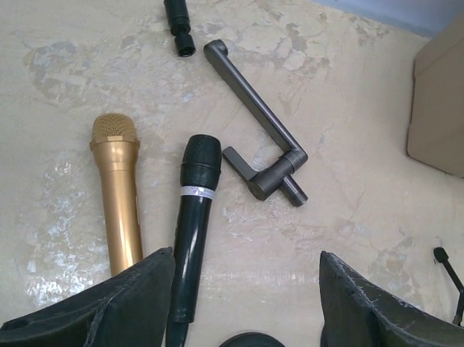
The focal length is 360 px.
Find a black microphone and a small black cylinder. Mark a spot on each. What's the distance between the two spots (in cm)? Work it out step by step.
Black microphone: at (191, 226), depth: about 36.9 cm
Small black cylinder: at (180, 25), depth: about 43.3 cm
Difference in the image plane: about 24.4 cm
Depth difference = 43.3 - 36.9 = 6.4 cm
Straight-line distance = sqrt(difference in the image plane^2 + depth difference^2) = sqrt(24.4^2 + 6.4^2) = 25.2 cm
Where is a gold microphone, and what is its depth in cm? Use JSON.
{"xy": [117, 197], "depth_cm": 34.8}
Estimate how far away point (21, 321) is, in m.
0.078
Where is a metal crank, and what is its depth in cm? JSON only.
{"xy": [270, 178], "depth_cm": 42.1}
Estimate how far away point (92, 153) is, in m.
0.357
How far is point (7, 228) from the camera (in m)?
0.341
